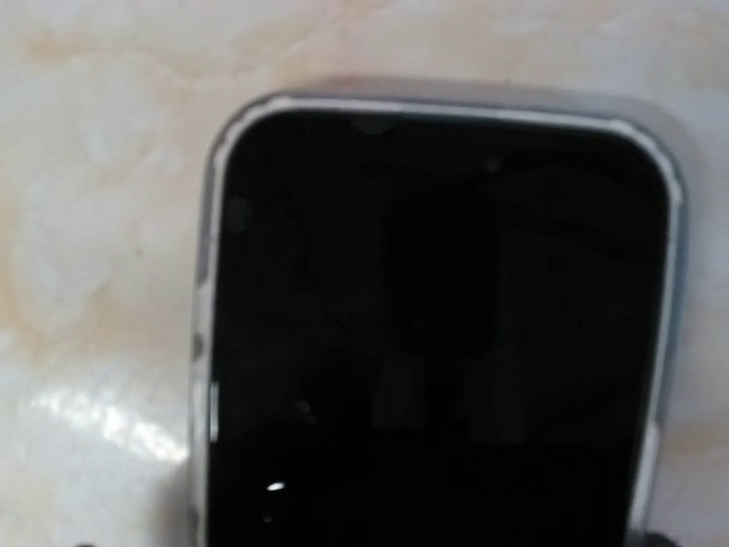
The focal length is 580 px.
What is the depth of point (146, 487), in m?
0.104
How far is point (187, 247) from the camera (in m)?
0.101
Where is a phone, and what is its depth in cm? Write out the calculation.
Position in the image: (436, 282)
Opposite edges: (197, 317), (667, 338)
Size in the image = sqrt((667 - 197)^2 + (338 - 317)^2) = 470 px
Real size: about 7.9 cm
Depth = focal length * real size / size in the image = 580 * 7.9 / 470 = 9.7 cm
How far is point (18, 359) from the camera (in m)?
0.107
